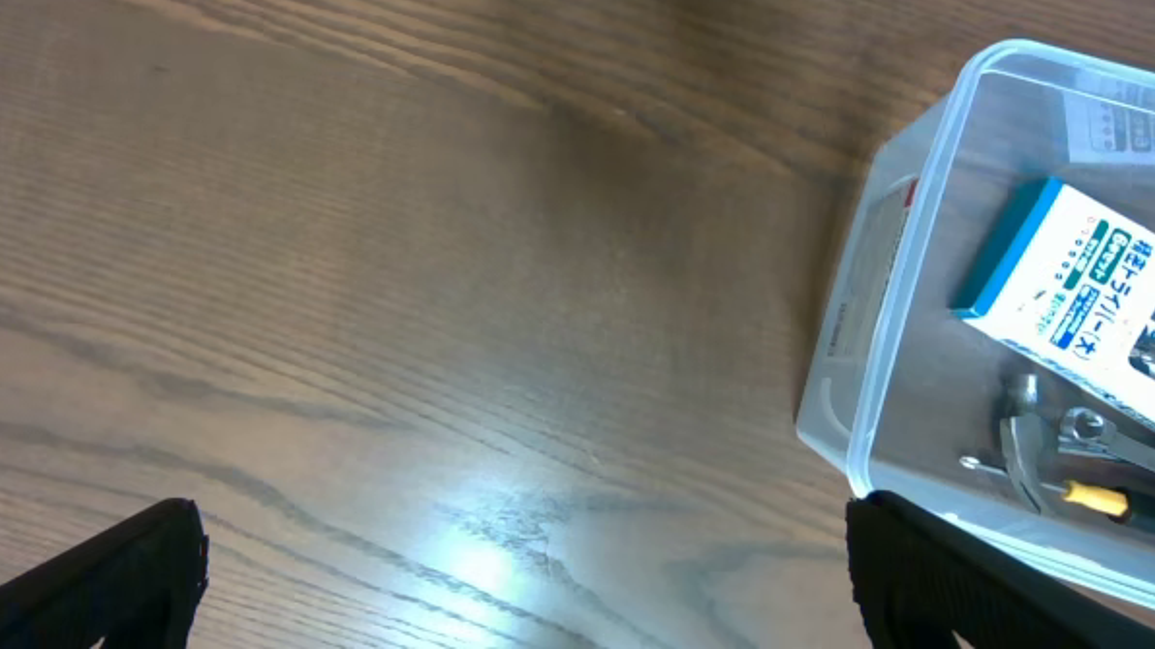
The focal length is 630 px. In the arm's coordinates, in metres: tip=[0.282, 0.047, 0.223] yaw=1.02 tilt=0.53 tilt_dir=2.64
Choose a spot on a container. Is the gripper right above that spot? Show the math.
Container: at (1049, 113)
Where the gripper would land: (557, 400)
Error right in the picture ~ 0.209 m
Error up in the picture ~ 0.128 m
Picture right, in the arm's axes = (cos(yaw), sin(yaw)) = (cos(1.02), sin(1.02)) = (0.523, 0.852)
Picture up, in the arm's axes = (-sin(yaw), cos(yaw)) = (-0.852, 0.523)
Move = error right * picture right + error up * picture up = 0.209 * (0.523, 0.852) + 0.128 * (-0.852, 0.523) = (0.000, 0.245) m
Target = tip + move = (0.282, 0.047) + (0.000, 0.245) = (0.282, 0.292) m
Length of the move = sqrt(0.000**2 + 0.245**2) = 0.245 m
Lined up (within 0.02 m)? 0.245 >= 0.02, so no
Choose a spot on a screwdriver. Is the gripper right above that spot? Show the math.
Screwdriver: at (1130, 506)
Where the gripper would land: (557, 400)
Error right in the picture ~ 0.284 m
Error up in the picture ~ -0.048 m
Picture right, in the arm's axes = (cos(yaw), sin(yaw)) = (cos(1.02), sin(1.02)) = (0.523, 0.852)
Picture up, in the arm's axes = (-sin(yaw), cos(yaw)) = (-0.852, 0.523)
Move = error right * picture right + error up * picture up = 0.284 * (0.523, 0.852) + (-0.048) * (-0.852, 0.523) = (0.189, 0.217) m
Target = tip + move = (0.282, 0.047) + (0.189, 0.217) = (0.471, 0.264) m
Length of the move = sqrt(0.189**2 + 0.217**2) = 0.288 m
Lined up (within 0.02 m)? 0.288 >= 0.02, so no
